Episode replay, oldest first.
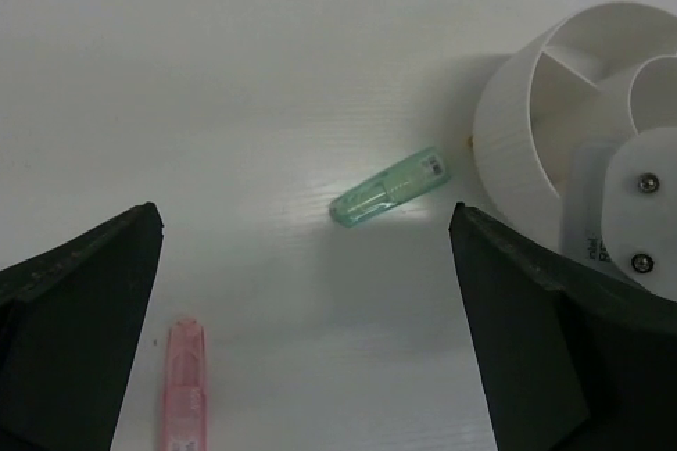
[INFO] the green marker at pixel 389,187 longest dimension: 84 millimeters.
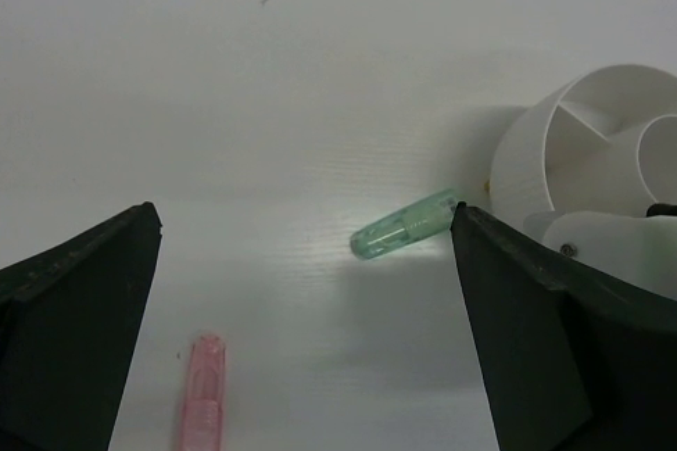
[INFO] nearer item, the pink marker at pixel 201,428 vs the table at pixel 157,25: The pink marker.
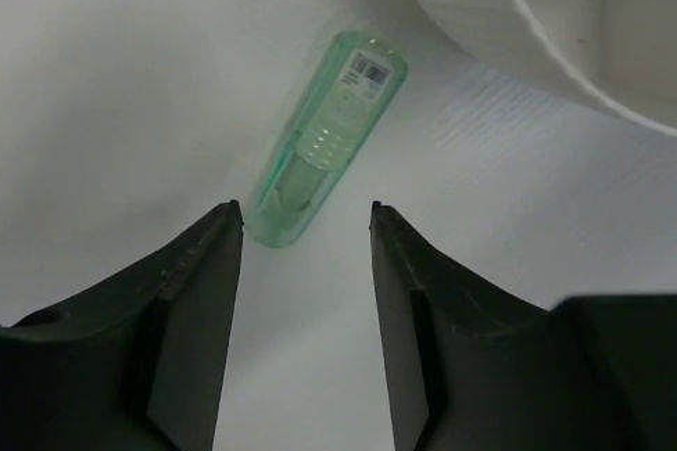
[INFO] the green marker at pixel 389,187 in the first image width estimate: 25 millimeters.
